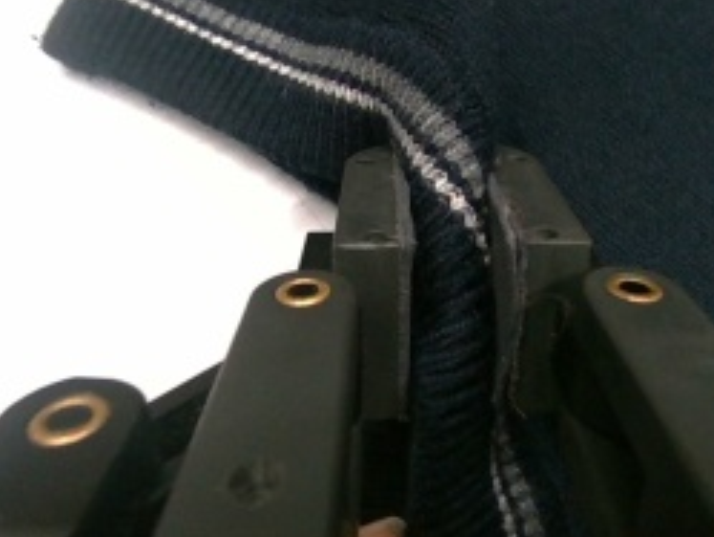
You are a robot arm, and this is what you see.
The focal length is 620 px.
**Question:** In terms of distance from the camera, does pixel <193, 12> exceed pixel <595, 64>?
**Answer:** no

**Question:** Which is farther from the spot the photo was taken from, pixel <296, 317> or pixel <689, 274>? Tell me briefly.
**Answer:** I think pixel <689, 274>.

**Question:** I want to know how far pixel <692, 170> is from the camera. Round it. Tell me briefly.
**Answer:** 16 cm.

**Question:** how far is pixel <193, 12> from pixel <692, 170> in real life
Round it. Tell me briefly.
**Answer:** Roughly 13 cm in a straight line.

